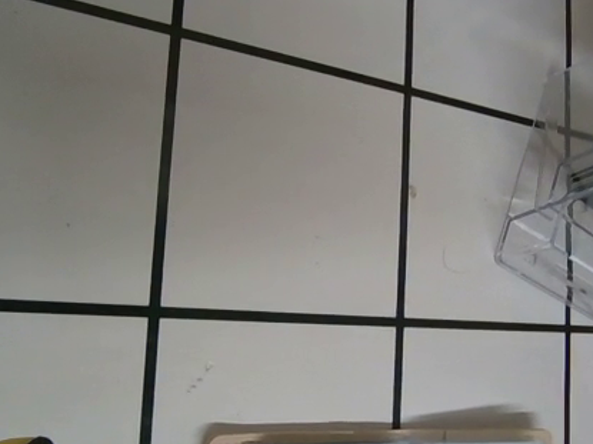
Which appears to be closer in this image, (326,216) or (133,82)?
(133,82)

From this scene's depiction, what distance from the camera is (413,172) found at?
0.242 metres

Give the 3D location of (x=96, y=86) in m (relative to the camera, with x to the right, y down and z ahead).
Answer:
(-0.066, -0.045, 0.195)

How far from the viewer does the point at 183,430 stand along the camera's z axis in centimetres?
19.1

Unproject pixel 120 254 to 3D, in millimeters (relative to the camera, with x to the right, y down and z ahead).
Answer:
(-58, 11, 191)

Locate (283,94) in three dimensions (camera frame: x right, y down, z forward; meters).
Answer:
(-0.005, -0.049, 0.222)

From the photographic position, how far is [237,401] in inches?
7.85

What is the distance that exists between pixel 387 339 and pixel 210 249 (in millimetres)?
82

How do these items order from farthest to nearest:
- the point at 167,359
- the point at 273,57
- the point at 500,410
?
the point at 500,410
the point at 273,57
the point at 167,359

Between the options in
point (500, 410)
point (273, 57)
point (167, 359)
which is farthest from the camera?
point (500, 410)

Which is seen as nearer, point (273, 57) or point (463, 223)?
point (273, 57)

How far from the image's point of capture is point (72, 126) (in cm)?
19.0

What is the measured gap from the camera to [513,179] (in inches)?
10.43

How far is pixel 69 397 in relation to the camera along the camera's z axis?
179 mm

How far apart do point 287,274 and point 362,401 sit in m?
0.059

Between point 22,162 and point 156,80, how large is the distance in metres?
0.052

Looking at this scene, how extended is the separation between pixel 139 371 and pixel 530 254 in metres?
0.183

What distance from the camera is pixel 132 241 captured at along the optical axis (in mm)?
193

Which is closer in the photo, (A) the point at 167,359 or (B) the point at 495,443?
(A) the point at 167,359

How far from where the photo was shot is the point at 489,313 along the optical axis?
25.0 centimetres

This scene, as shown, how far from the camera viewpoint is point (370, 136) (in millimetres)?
236

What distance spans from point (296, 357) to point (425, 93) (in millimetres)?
128

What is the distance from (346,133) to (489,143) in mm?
76
